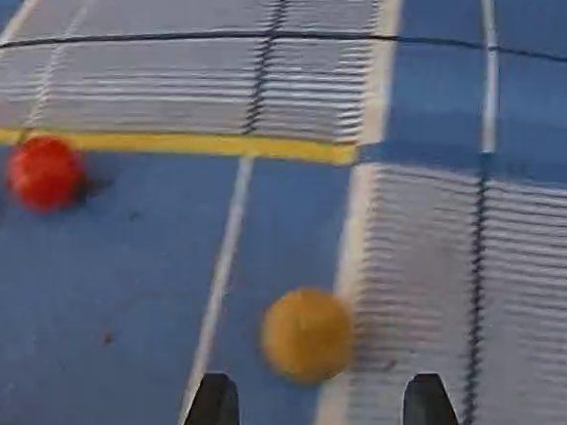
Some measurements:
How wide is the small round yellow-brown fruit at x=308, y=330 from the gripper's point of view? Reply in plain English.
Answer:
Approximately 2 cm.
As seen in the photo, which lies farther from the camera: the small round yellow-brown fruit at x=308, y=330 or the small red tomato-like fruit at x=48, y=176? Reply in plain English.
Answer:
It's the small red tomato-like fruit.
